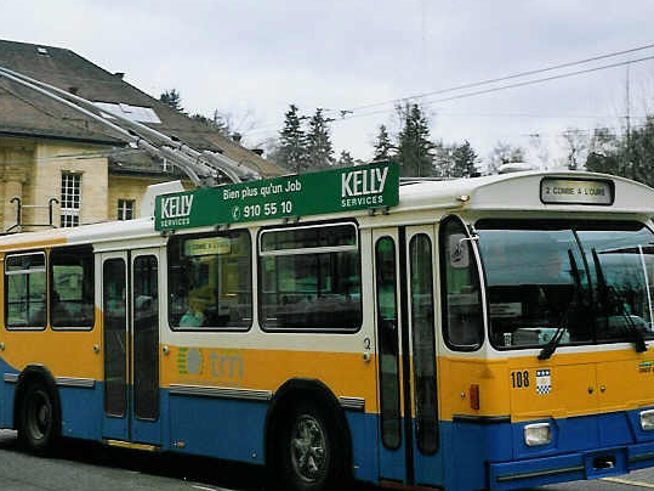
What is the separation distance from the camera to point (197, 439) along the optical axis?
32.0 feet

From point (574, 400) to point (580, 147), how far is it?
85.8 inches

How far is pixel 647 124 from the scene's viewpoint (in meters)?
7.63

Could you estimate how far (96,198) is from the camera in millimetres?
21683

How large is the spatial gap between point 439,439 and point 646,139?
8.65 feet

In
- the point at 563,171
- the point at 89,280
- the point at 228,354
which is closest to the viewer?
the point at 563,171

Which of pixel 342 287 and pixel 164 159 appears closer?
pixel 342 287

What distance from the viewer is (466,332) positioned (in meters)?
7.30

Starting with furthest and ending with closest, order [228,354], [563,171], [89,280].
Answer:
[89,280] > [228,354] > [563,171]

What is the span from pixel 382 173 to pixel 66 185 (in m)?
15.9

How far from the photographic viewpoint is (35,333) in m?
12.2

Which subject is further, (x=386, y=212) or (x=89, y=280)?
(x=89, y=280)

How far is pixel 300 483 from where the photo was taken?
28.5ft

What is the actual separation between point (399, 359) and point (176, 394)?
9.69 ft

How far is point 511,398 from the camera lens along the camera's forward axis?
23.6 ft

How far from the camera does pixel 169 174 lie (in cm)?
1161

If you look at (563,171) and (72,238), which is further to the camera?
(72,238)

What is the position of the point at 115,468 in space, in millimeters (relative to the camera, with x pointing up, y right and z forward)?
(-2244, -2130, 11021)

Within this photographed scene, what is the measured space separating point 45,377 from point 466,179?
6.26 metres

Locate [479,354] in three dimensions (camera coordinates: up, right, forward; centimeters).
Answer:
(-71, 101, 720)

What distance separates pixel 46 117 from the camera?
14.4m

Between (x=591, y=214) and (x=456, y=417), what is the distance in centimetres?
180

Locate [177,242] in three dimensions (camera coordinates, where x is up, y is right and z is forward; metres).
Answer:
(0.03, -1.38, 10.05)
